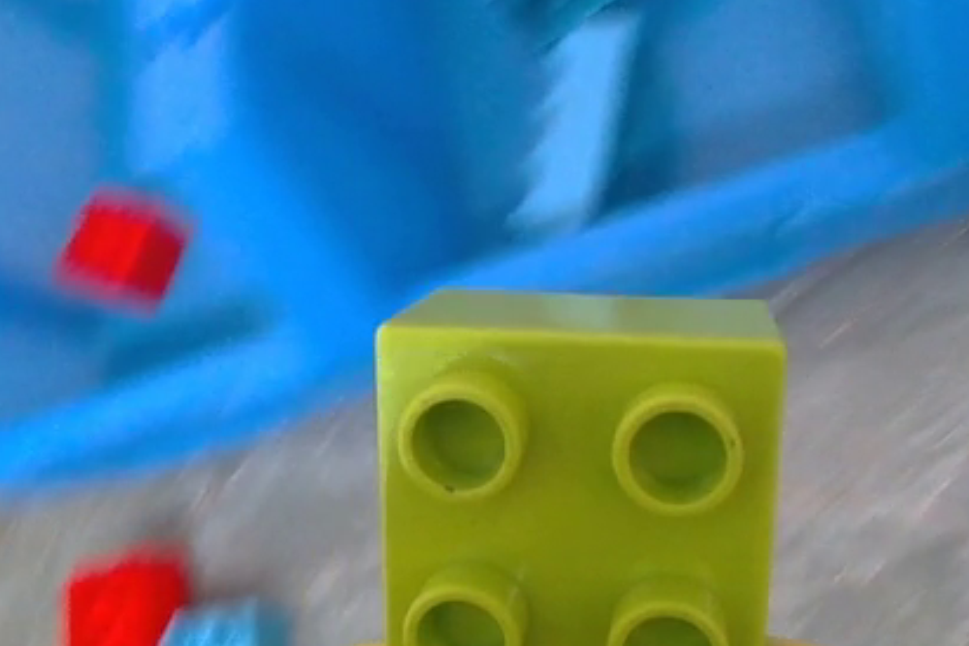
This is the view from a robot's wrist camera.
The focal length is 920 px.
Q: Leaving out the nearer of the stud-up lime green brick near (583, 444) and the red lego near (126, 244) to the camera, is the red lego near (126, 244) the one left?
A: Yes.
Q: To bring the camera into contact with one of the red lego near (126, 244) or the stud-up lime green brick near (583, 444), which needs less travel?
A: The stud-up lime green brick.
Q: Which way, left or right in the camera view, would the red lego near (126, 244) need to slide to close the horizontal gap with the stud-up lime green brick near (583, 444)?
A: Right.
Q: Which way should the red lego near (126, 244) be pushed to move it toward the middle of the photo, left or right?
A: Right.
